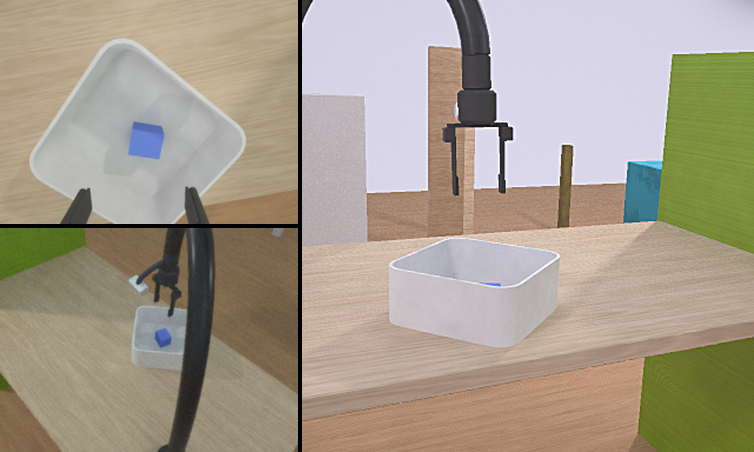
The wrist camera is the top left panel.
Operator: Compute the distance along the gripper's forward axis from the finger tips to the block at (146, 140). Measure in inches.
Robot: around 5.6 inches
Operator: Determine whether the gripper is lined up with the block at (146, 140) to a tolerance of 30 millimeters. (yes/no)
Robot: yes
